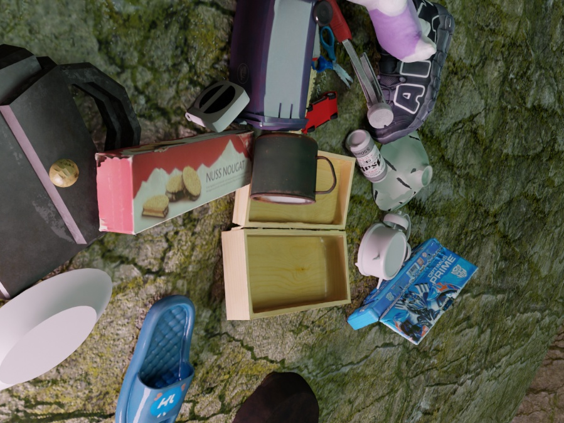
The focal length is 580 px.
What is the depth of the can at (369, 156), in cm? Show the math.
Edges: (352, 131), (382, 179)
Real span across the view ≈ 9.7 cm
Apparent span = √((382 - 352)² + (179 - 131)²) = 57 px
Distance from the camera = focal length × real span / apparent span = 580 × 9.7 / 57 = 98.7 cm
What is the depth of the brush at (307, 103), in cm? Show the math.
Edges: (316, 70), (268, 130)
Real span across the view ≈ 10.6 cm
Apparent span = √((316 - 268)² + (130 - 70)²) = 77 px
Distance from the camera = focal length × real span / apparent span = 580 × 10.6 / 77 = 79.8 cm
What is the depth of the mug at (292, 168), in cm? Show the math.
Edges: (252, 169), (335, 169)
Real span across the view ≈ 10.6 cm
Apparent span = 335 - 252 = 83 px
Distance from the camera = focal length × real span / apparent span = 580 × 10.6 / 83 = 74.1 cm
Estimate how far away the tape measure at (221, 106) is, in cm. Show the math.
Edges: (236, 84), (201, 125)
Real span across the view ≈ 6.5 cm
Apparent span = √((236 - 201)² + (125 - 84)²) = 54 px
Distance from the camera = focal length × real span / apparent span = 580 × 6.5 / 54 = 69.8 cm
